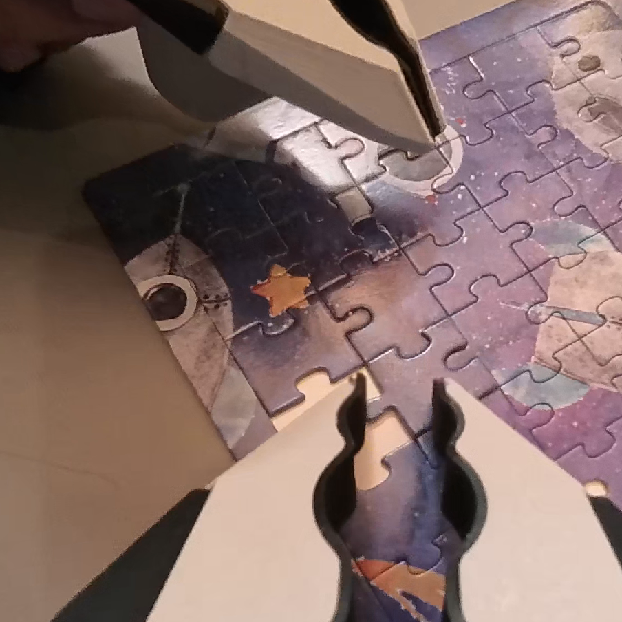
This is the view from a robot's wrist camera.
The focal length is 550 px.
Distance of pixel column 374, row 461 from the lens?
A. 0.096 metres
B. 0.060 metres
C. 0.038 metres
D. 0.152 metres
D. 0.152 metres
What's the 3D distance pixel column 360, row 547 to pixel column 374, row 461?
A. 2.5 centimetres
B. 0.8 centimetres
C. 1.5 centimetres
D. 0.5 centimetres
A. 2.5 centimetres
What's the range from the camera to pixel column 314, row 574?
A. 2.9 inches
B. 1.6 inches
A. 2.9 inches
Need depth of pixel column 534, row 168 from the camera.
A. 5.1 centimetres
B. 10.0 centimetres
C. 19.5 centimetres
C. 19.5 centimetres
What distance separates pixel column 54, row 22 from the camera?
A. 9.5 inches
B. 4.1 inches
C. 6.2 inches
C. 6.2 inches
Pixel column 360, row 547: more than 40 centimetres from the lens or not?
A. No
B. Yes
A. No
